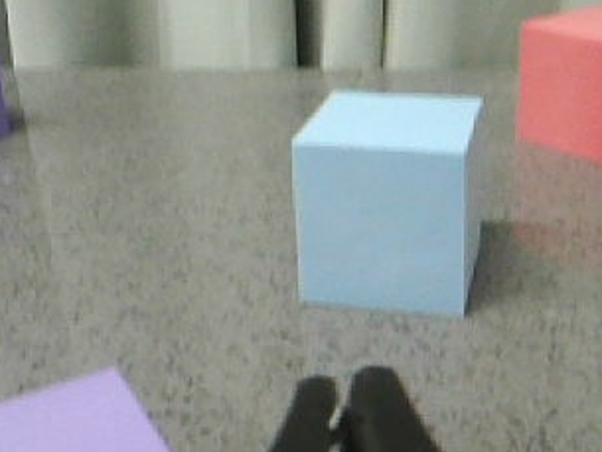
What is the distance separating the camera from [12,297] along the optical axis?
14.40 inches

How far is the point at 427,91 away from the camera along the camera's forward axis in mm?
578

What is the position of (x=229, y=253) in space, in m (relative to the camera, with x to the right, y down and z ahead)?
(-0.028, 0.011, 0.391)

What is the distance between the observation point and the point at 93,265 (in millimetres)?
387

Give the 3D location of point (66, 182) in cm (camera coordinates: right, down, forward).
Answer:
(-11.2, -2.1, 47.0)

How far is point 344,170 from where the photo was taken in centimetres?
32.8

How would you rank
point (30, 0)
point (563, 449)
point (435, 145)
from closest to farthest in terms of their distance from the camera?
1. point (563, 449)
2. point (435, 145)
3. point (30, 0)

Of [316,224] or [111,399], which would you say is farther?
[316,224]

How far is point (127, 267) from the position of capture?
38.4cm

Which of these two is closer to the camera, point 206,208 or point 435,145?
point 435,145

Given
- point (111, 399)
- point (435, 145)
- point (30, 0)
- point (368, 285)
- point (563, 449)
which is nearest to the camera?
point (111, 399)

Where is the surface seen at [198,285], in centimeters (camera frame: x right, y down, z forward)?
(-3.8, 2.2, 36.8)

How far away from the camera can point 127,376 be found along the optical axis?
31.4cm

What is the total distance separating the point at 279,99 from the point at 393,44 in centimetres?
10.0

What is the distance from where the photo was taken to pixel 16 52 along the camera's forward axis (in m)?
0.674

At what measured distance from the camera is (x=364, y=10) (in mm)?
617

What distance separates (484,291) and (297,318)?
69mm

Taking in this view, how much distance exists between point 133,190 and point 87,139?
0.277 feet

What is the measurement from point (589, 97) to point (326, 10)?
225mm

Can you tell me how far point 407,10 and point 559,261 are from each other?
0.939ft

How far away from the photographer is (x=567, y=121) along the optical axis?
0.467 meters

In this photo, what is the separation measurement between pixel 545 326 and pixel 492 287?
0.032 meters

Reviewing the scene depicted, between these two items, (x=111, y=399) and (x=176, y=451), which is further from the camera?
(x=176, y=451)
